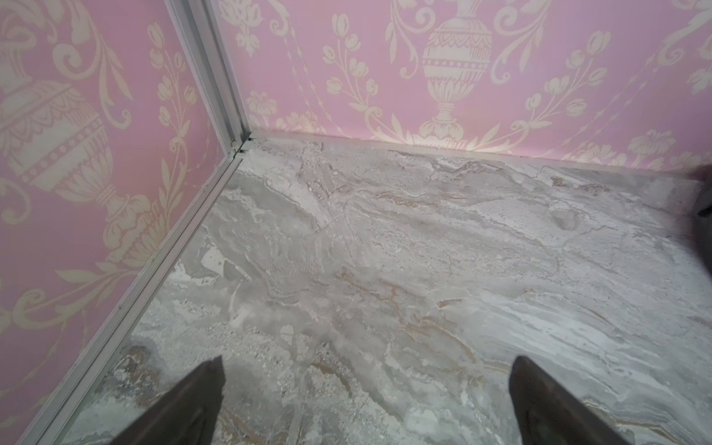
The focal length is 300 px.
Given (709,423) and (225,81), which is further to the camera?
(225,81)

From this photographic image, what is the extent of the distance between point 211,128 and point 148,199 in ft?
0.468

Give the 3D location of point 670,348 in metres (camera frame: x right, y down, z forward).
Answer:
(0.268, 0.100, 0.246)

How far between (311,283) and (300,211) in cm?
9.1

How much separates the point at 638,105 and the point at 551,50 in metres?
0.138

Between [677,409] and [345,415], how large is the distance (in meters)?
0.249

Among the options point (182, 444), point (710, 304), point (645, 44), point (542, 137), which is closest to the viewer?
point (182, 444)

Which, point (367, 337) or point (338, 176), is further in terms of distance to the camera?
point (338, 176)

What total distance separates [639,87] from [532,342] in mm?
324

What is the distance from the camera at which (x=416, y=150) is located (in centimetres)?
41.6

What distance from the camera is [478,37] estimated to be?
331 mm

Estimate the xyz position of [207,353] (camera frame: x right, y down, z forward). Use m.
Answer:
(-0.121, 0.100, 0.254)

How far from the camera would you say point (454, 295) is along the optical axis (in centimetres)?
28.0

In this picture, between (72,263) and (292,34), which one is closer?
(72,263)

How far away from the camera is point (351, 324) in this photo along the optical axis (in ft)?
0.872

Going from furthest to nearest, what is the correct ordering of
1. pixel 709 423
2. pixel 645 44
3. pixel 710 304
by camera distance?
pixel 645 44
pixel 710 304
pixel 709 423

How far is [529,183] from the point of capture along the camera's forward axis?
37.0 cm

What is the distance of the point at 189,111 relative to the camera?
0.398 m

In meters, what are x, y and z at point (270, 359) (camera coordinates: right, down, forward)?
(-0.069, 0.103, 0.250)

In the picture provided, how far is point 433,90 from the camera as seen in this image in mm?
386

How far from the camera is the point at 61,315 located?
0.280m

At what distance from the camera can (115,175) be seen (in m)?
0.310

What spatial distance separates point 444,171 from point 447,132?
7.2 centimetres
